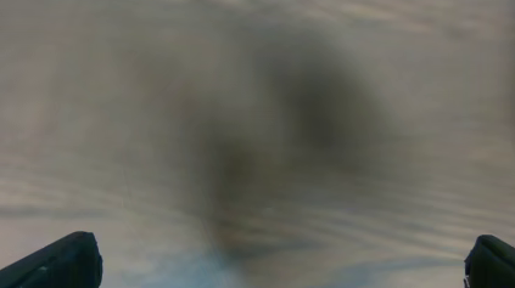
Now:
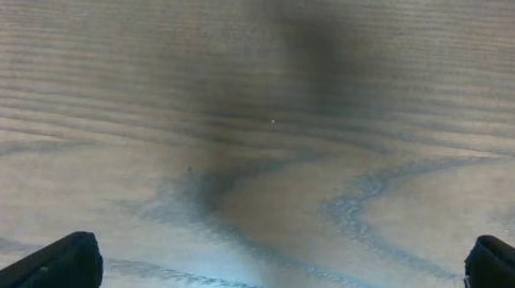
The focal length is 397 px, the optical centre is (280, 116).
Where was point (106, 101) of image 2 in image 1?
[121, 175]
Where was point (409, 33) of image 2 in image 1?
[396, 140]
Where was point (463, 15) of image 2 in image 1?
[443, 128]
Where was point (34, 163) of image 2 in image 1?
[46, 227]
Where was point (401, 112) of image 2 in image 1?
[384, 211]
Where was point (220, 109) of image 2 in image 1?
[224, 193]
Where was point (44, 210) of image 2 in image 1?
hidden
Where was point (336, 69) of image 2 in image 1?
[330, 166]
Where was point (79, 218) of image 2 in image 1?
hidden
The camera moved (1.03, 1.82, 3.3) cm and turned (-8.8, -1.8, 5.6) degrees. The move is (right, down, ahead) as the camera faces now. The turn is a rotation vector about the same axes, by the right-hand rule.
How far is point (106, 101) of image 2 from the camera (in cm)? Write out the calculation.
Same point in image 1: (121, 175)
Lens distortion: small
Without the rotation = (121, 175) rotated by (8.8, 1.8, -5.6) degrees = (141, 128)
Parallax in x = 141 − 106 = 35 px
Pixels from centre = 141 − 280 = -139 px
Depth = (focal length × move right − pixels from centre × move ahead) ÷ parallax = (397 × 1.03 − (-139) × 3.3) ÷ 35 = (408.91 − (-458.7)) ÷ 35 = 867.61 ÷ 35 = 24.8 cm
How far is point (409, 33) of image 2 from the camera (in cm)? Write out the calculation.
Same point in image 1: (396, 140)
Lens distortion: small
Without the rotation = (396, 140) rotated by (8.8, 1.8, -5.6) degrees = (409, 67)
Parallax in y = 67 − 33 = 34 px
Pixels from centre = 67 − 116 = -49 px
Depth = (focal length × move down − pixels from centre × move ahead) ÷ parallax = (397 × 1.82 − (-49) × 3.3) ÷ 34 = (722.54 − (-161.7)) ÷ 34 = 884.24 ÷ 34 = 26.0 cm
